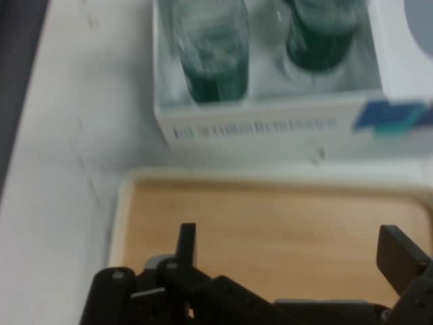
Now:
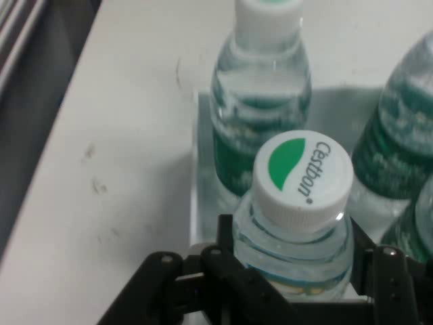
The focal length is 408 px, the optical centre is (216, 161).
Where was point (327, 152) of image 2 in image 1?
out of view
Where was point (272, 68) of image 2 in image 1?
out of view
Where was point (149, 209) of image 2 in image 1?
[131, 42]
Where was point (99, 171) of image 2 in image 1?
[91, 17]
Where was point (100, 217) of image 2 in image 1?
[95, 49]
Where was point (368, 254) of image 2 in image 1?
on the gripper
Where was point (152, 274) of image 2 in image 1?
on the gripper
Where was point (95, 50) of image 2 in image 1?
out of view
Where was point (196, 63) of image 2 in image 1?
out of view
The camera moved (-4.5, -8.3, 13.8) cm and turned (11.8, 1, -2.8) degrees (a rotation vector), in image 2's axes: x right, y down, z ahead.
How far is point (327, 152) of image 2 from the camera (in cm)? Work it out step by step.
Match in image 1: out of view, so can't triangulate
Depth: about 13.9 cm
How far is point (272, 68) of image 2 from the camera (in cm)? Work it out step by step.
Match in image 1: out of view, so can't triangulate
Depth: about 20.7 cm
